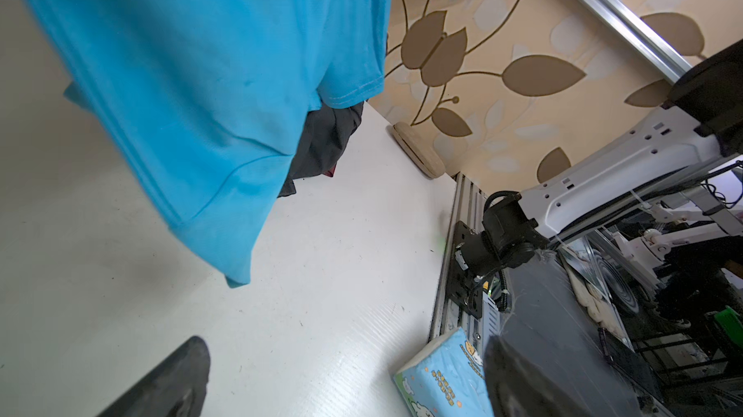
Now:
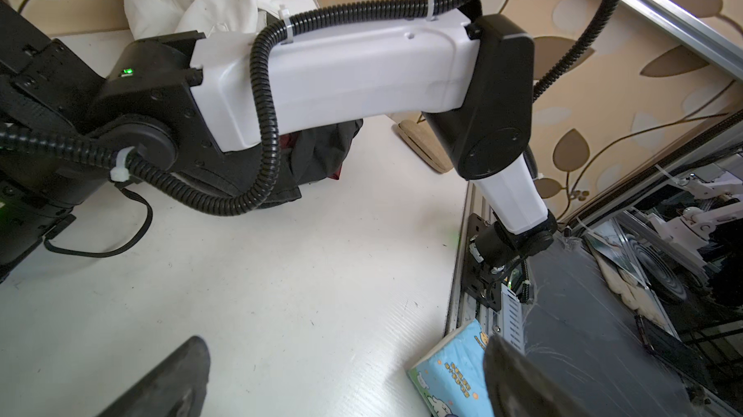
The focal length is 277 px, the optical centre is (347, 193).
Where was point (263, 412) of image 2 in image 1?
[248, 415]
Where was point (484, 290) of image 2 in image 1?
[466, 298]
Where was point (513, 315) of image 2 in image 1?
[492, 323]
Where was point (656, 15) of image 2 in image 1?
[644, 47]
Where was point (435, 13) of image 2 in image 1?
moved
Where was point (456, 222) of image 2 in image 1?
[443, 229]
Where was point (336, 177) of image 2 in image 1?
[331, 174]
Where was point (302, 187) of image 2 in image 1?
[296, 182]
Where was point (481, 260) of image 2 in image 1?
[465, 267]
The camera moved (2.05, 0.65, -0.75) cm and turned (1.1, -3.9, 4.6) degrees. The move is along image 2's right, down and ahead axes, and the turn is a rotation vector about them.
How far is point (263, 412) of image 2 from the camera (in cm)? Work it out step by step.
In image 1: (248, 415)
Lens distortion: small, but non-square pixels can throw off triangulation
Depth by eye ≈ 24.4 cm
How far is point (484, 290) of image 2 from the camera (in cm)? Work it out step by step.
In image 1: (466, 298)
Lens distortion: small
Corrected for the turn = (466, 298) rotated by (-1.1, 3.9, -4.6) degrees = (499, 297)
Parallax in x = 499 − 484 = 15 px
Pixels from centre = 499 − 347 = 152 px
Depth = (focal length × move right − pixels from centre × move ahead) / parallax = (277 × 2.05 − 152 × (-0.75)) / 15 = (567.85 − (-114)) / 15 = 681.85 / 15 = 45.5 cm
